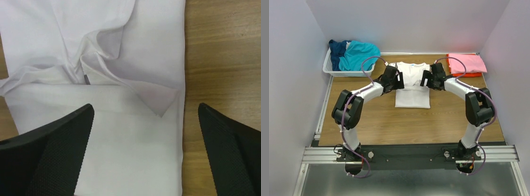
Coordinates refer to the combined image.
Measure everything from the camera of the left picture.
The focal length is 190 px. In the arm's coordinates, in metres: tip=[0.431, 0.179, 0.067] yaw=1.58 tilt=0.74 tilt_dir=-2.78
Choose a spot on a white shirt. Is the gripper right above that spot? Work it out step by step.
White shirt: at (94, 16)
Going straight down, the gripper lands at: (157, 96)
Offset right in the image ≈ -0.071 m
Offset up in the image ≈ 0.081 m
Image right, in the arm's axes = (cos(yaw), sin(yaw)) = (cos(1.58), sin(1.58)) = (-0.009, 1.000)
Image up, in the arm's axes = (-sin(yaw), cos(yaw)) = (-1.000, -0.009)
Move = offset right · image right + offset up · image up = -0.071 · (-0.009, 1.000) + 0.081 · (-1.000, -0.009) = (-0.080, -0.072) m
New position = tip + move = (0.431, 0.179) + (-0.080, -0.072) = (0.351, 0.107) m
Distance to move = √((-0.080)² + (-0.072)²) = 0.108 m
Lined up (within 0.02 m)? 0.108 ≥ 0.02, so no
